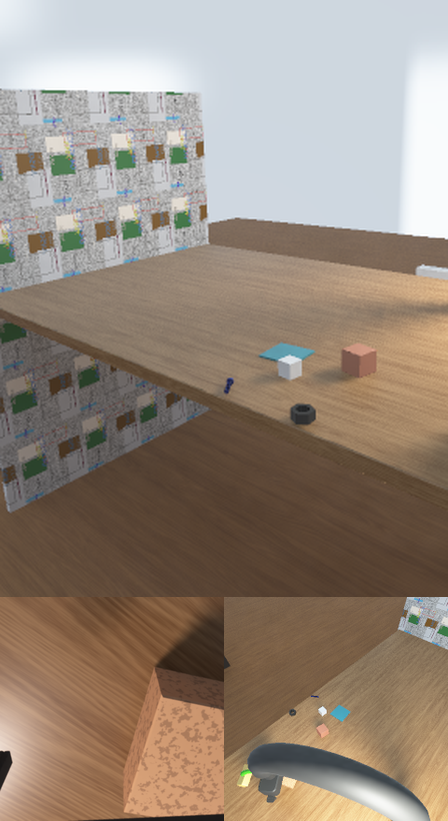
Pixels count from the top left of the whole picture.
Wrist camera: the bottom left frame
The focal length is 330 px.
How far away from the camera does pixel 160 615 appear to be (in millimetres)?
141

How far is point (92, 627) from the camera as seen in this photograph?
145 millimetres

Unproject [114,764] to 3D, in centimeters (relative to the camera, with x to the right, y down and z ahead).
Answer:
(0.2, 3.0, 18.0)

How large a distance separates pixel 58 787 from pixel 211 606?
0.409ft

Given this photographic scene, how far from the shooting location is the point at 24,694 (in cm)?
16.1

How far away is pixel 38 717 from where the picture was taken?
0.547 ft

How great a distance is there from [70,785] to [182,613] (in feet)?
0.363

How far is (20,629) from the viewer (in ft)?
0.479

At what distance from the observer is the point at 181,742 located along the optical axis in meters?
0.136

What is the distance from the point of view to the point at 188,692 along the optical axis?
0.440 ft

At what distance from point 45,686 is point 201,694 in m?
0.073

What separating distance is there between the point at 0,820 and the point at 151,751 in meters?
0.115

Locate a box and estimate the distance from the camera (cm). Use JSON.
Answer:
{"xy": [218, 749], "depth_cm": 13.7}

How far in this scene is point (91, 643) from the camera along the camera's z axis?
148 millimetres

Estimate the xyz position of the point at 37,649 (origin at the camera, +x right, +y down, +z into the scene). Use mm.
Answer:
(-33, -27, 150)
